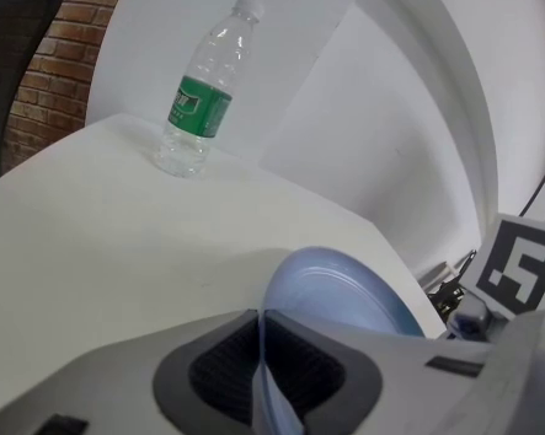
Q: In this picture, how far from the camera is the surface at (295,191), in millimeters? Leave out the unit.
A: 440
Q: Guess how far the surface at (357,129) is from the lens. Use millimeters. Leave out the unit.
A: 618
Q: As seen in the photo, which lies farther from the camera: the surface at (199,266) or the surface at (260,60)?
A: surface at (260,60)
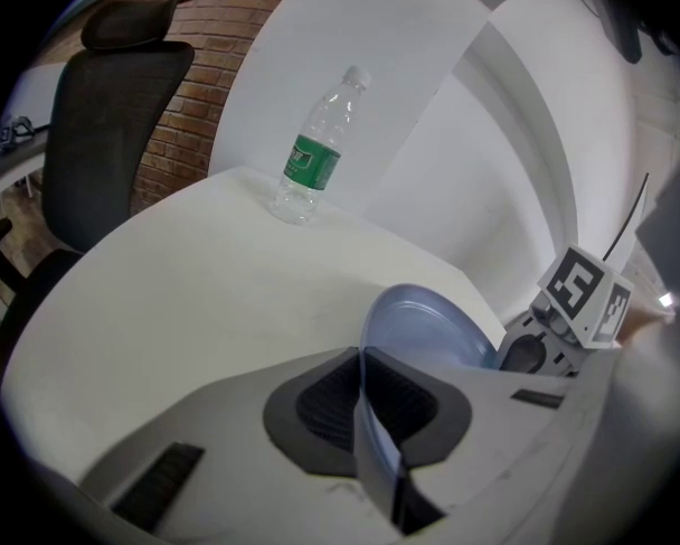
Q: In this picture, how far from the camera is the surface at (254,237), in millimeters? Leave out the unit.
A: 190
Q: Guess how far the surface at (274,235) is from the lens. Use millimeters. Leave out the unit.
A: 210
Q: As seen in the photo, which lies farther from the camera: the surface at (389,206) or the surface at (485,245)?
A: surface at (485,245)
